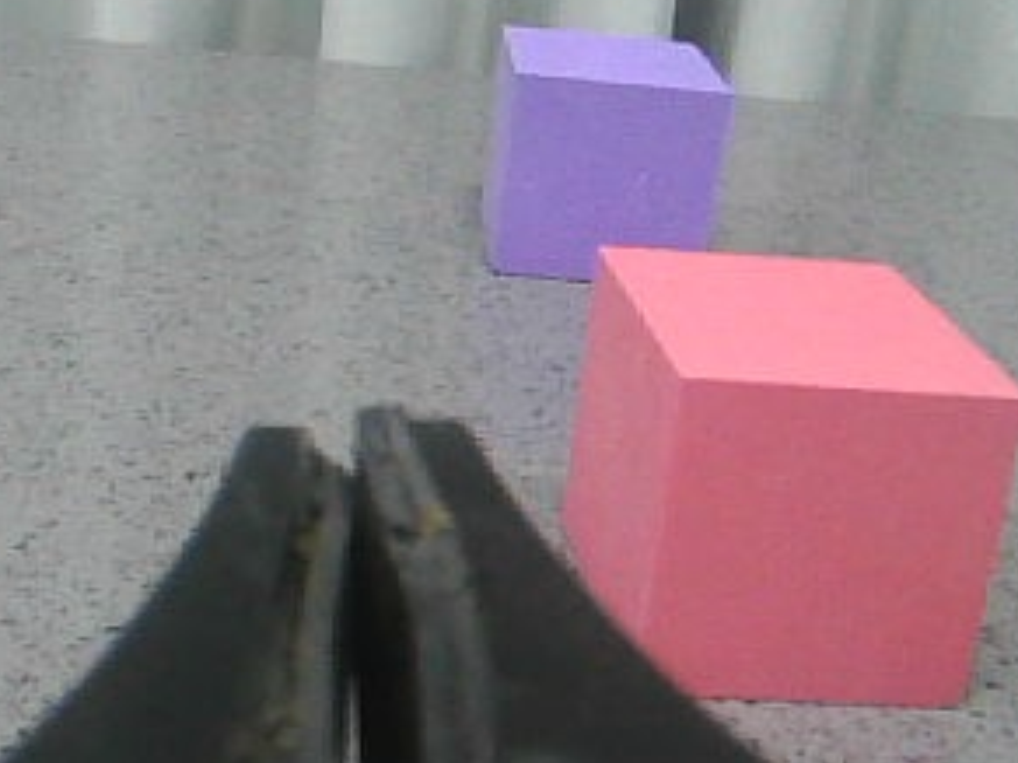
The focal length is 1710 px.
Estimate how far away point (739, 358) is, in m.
0.290
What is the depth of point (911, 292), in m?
0.328
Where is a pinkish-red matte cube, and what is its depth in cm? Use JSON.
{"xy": [799, 442], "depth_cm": 28.5}
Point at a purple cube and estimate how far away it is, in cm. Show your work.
Pixel: (610, 127)
Endpoints: (492, 146), (718, 170)
Apparent size = sqrt((718 - 492)^2 + (170 - 146)^2) = 227 px
Real size: about 6.4 cm
Depth = focal length * real size / apparent size = 1710 * 6.4 / 227 = 48.2 cm
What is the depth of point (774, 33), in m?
0.725
